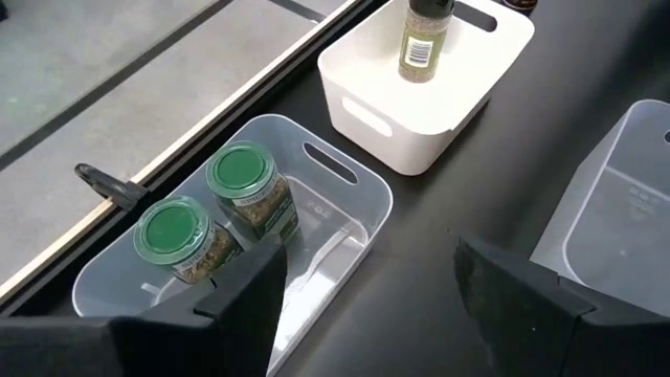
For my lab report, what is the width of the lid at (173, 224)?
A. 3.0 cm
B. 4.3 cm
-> B
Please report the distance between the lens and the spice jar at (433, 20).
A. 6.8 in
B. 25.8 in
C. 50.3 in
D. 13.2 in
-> D
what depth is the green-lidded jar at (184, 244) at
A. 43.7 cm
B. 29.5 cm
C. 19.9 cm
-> C
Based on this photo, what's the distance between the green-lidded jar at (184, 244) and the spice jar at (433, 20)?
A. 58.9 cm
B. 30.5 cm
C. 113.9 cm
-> B
